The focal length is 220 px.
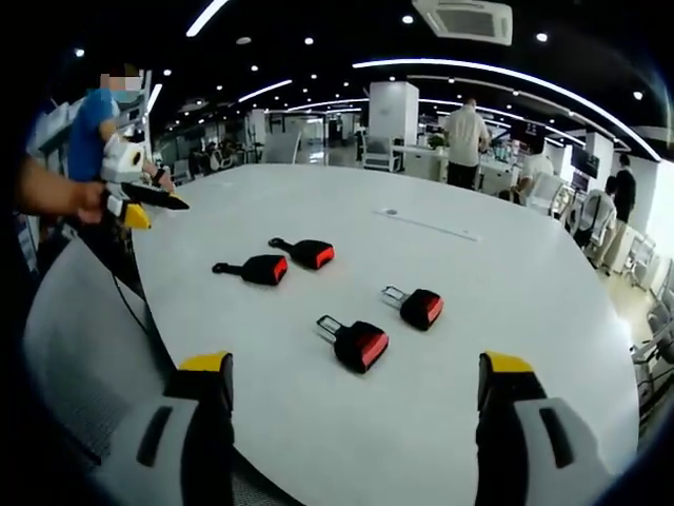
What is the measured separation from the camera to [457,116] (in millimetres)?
1889

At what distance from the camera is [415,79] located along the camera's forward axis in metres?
3.914

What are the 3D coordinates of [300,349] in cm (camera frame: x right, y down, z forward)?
(-5.4, 10.7, 24.4)

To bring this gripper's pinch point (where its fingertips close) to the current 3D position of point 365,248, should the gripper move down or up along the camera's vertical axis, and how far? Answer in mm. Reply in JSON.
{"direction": "up", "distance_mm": 83}

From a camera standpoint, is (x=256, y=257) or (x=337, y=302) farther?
(x=256, y=257)

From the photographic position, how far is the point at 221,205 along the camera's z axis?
72.9 cm

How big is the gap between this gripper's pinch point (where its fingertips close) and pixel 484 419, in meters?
0.085

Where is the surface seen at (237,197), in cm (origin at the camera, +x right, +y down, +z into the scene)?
(-43.6, -24.6, 79.6)

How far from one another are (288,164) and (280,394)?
1582 millimetres

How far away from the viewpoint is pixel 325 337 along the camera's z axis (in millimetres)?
261

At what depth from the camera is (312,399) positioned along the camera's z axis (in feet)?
0.629

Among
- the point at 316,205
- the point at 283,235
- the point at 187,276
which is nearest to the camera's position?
the point at 187,276

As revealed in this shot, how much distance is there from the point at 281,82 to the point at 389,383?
657.7 cm

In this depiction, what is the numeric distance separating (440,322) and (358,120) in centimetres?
640.6

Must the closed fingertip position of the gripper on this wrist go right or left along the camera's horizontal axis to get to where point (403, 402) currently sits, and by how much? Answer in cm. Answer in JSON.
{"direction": "right", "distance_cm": 5.5}

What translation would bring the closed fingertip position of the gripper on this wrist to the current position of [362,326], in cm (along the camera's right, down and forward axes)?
(1.5, 1.5, 11.9)

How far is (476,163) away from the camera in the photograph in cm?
205.2

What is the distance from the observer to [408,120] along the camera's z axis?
412.6 centimetres

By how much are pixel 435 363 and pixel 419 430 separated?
0.283 feet

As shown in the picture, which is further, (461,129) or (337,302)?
(461,129)

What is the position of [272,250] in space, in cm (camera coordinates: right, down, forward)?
(-15.1, -1.7, 44.0)

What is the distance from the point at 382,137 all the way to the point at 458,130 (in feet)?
3.785

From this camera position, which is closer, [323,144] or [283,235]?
[283,235]

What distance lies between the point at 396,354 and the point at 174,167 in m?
5.814

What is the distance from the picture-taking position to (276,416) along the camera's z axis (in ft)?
0.559

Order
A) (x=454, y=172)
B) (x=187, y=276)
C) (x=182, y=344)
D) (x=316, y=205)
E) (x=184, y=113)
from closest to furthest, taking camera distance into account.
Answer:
1. (x=182, y=344)
2. (x=187, y=276)
3. (x=316, y=205)
4. (x=454, y=172)
5. (x=184, y=113)

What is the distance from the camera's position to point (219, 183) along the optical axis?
1.087 m
